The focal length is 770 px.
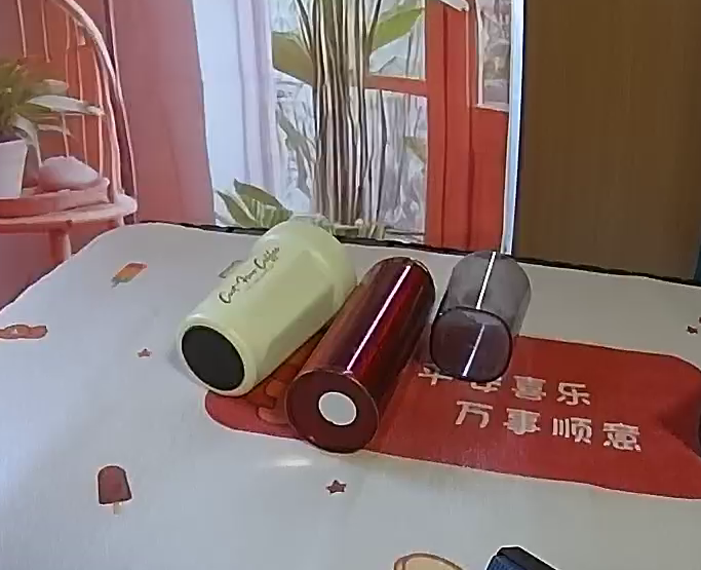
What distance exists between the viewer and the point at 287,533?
1.372 ft

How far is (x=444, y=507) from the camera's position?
0.439 metres

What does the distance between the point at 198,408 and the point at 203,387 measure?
0.091 ft

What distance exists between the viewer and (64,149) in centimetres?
96.9

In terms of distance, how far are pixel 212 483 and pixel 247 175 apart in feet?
1.920

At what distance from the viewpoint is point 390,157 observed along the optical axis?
37.22 inches

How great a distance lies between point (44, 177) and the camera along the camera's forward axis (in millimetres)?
987

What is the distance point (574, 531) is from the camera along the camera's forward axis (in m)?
0.421

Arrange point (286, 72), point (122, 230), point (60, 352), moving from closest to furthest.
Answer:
point (60, 352) → point (122, 230) → point (286, 72)

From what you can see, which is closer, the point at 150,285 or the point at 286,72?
the point at 150,285

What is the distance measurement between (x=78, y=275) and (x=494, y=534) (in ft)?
1.597

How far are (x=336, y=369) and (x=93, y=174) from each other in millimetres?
647

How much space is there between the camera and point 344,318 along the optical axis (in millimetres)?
538

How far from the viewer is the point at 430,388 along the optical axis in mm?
551

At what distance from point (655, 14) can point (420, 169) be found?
0.358 meters

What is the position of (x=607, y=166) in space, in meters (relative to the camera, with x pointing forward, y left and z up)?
(0.830, -0.292, 0.137)

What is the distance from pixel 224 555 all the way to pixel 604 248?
0.622m

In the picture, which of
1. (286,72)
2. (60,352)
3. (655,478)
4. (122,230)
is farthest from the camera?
(286,72)

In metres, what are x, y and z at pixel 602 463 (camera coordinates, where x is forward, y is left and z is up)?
(0.477, -0.169, -0.112)

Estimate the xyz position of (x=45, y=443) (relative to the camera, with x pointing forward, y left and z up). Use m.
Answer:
(0.484, 0.206, -0.106)

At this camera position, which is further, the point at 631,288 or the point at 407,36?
the point at 407,36

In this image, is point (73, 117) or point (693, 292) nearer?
point (693, 292)

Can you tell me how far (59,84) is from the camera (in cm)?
92.7
